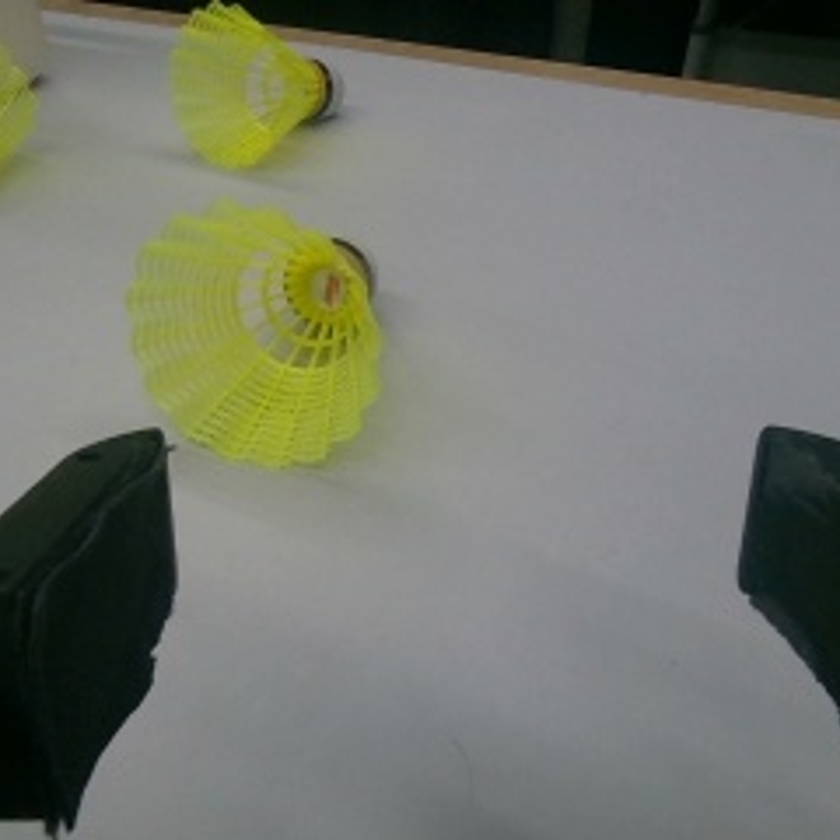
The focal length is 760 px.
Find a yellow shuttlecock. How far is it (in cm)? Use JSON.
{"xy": [250, 292], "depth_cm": 21.3}
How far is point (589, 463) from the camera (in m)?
0.19
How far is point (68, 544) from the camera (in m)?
0.07
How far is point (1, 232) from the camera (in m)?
0.29
